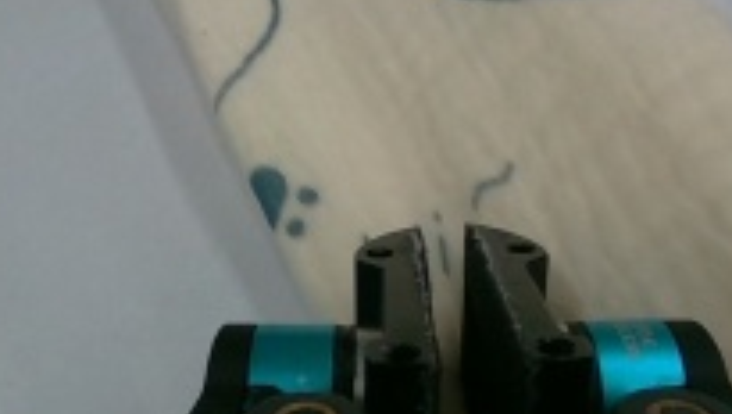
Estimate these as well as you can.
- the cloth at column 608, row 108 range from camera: 11.4 centimeters
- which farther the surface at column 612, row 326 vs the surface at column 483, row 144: the surface at column 483, row 144
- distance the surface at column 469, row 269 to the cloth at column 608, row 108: 3.5 centimeters
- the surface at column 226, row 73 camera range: 15.5 centimeters
